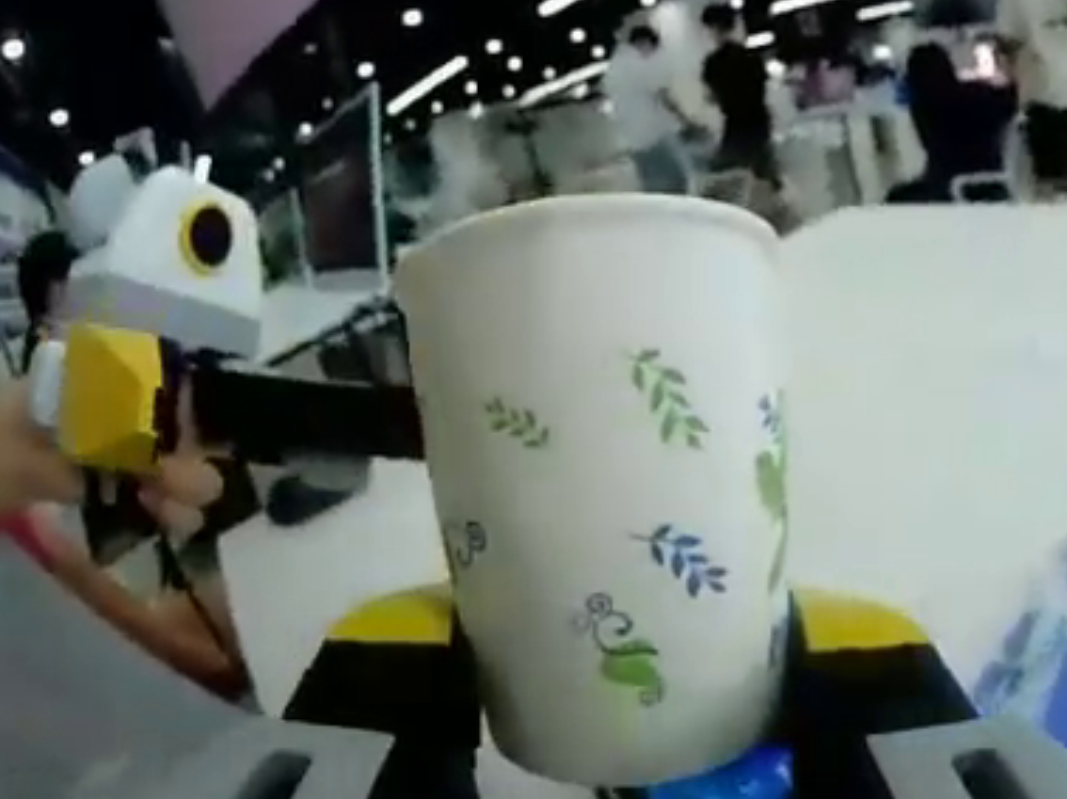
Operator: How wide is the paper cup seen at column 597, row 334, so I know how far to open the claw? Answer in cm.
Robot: Close to 5.2 centimetres.
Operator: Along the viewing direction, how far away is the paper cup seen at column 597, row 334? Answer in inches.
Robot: I'd estimate 3.0 inches.
